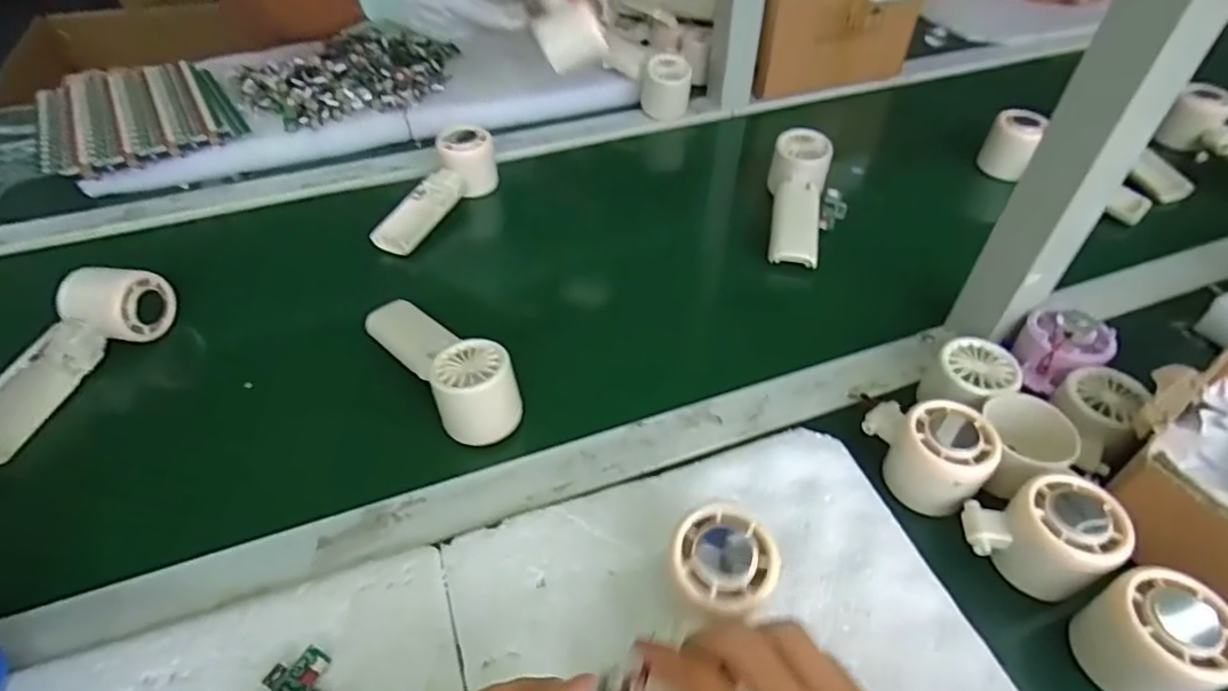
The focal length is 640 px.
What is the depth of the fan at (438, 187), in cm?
63.8
